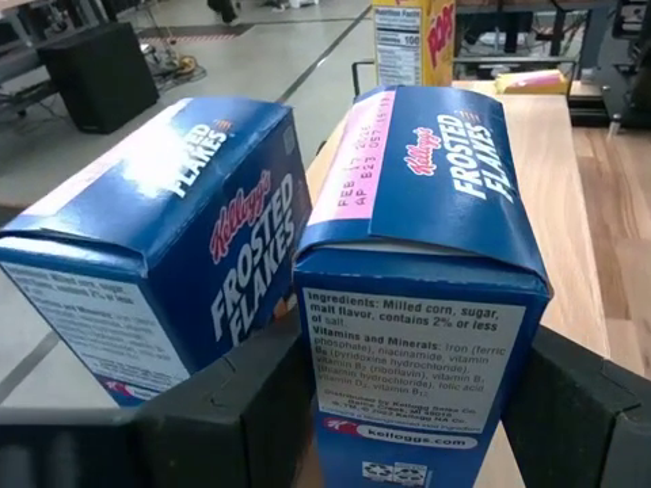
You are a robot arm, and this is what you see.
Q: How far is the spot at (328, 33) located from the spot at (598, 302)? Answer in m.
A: 4.806 meters.
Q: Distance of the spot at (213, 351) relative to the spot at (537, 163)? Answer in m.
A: 0.278 meters.
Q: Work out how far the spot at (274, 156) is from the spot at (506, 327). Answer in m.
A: 0.081 meters.
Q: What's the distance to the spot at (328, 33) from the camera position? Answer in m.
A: 4.487 meters.
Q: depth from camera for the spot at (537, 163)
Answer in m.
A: 0.303 meters.
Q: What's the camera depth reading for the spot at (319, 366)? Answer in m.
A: 0.087 meters.
